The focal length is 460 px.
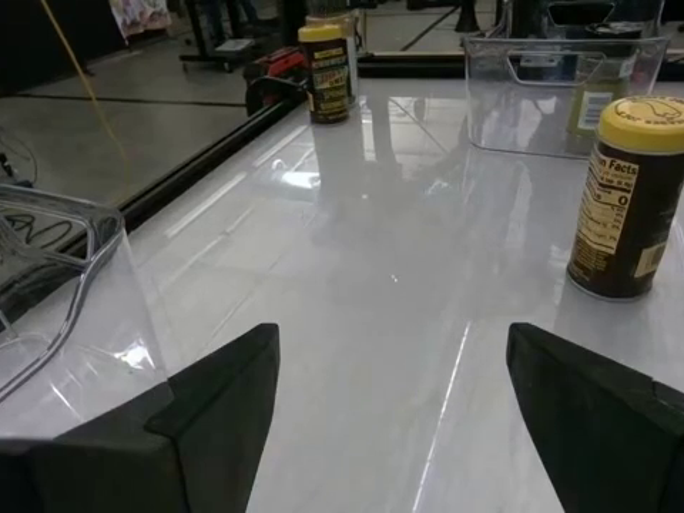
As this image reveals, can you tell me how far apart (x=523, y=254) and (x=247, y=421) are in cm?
27.9

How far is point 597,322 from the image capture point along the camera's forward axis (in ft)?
0.861

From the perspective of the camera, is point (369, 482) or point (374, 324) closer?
point (369, 482)

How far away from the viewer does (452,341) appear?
265 millimetres

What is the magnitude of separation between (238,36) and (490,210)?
4765 mm

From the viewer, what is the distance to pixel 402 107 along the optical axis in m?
0.599

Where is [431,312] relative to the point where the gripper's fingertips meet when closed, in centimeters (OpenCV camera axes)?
(4.3, 1.5, 17.6)

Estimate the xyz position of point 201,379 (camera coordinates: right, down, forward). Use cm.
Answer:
(-2.3, 2.0, 7.6)

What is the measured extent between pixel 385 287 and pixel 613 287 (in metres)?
0.138

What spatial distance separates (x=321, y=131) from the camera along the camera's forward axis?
1.836ft

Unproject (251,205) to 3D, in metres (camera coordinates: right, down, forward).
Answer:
(-0.082, -0.046, 0.423)

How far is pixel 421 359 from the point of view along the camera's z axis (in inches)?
10.06

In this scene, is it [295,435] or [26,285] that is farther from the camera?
[26,285]

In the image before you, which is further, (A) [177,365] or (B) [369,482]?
(A) [177,365]

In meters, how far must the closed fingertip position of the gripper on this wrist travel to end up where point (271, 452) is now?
0.142

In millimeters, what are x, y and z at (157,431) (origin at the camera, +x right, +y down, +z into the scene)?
(-24, 23, 60)

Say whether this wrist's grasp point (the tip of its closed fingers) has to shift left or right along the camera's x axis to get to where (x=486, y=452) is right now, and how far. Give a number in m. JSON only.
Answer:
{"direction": "right", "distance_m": 0.053}

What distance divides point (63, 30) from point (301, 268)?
15.626ft

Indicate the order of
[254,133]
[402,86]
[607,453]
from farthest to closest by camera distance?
1. [402,86]
2. [254,133]
3. [607,453]

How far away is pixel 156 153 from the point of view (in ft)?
9.279

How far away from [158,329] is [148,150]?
2.884m

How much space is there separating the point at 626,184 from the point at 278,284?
219mm

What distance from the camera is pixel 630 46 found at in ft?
1.237

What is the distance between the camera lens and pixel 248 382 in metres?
0.084

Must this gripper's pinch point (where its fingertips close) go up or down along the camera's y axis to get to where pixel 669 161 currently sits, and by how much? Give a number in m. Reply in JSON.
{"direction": "up", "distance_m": 0.066}

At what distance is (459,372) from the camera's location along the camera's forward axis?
0.246 meters

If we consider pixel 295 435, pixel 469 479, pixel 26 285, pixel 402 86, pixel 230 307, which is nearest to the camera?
pixel 469 479
